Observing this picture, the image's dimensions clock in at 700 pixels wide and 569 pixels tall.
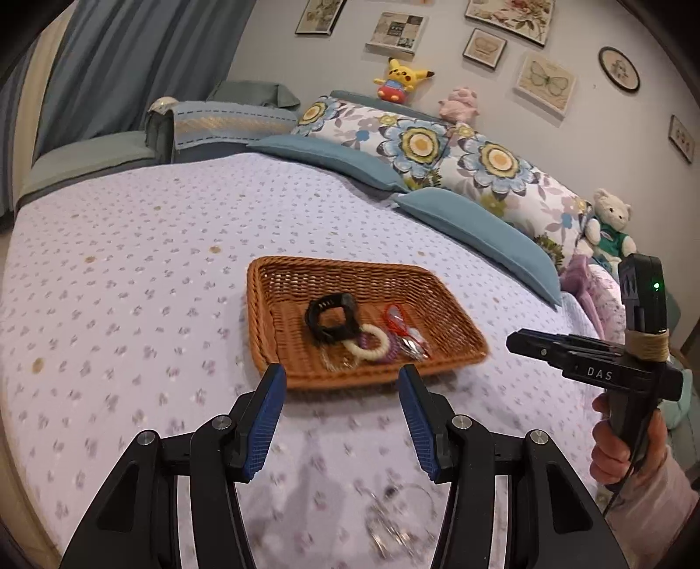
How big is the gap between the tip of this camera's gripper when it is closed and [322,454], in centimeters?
13.7

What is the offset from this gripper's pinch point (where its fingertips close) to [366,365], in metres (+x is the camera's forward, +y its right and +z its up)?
(0.162, 0.025, -0.039)

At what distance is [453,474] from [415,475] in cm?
20.3

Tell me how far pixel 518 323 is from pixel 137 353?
2.341 feet

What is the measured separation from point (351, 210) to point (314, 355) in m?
0.55

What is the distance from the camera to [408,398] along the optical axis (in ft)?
0.33

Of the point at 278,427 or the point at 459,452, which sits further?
the point at 278,427

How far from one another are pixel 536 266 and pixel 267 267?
788 mm

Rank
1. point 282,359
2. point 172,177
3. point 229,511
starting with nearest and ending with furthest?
point 229,511 < point 282,359 < point 172,177

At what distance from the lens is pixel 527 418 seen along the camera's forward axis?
306 mm

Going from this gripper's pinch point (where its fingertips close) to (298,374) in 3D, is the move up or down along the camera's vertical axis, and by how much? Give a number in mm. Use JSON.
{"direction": "down", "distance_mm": 28}

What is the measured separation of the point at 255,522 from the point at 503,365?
42.4 centimetres

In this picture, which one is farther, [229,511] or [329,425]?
[329,425]

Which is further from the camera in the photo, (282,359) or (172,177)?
(172,177)

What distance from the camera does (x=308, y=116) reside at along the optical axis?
3.587ft

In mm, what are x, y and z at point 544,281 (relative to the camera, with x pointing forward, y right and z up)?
(670, 621, 56)

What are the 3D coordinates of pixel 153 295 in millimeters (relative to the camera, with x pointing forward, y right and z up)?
(288, -249, 5)

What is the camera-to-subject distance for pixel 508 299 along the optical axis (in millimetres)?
612

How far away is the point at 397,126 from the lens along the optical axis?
0.94 metres

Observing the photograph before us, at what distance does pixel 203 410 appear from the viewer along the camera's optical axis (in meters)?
0.21

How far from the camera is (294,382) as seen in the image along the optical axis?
0.21 meters

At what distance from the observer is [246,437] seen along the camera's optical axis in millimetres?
71

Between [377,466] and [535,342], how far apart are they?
183mm

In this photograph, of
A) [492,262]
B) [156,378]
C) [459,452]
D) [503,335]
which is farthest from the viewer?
[492,262]

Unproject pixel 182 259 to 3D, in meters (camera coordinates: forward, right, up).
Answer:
(0.363, -0.253, 0.061)

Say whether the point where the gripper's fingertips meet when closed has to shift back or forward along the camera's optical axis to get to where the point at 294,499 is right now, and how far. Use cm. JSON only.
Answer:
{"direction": "forward", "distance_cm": 4.1}

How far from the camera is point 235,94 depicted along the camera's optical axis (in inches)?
55.96
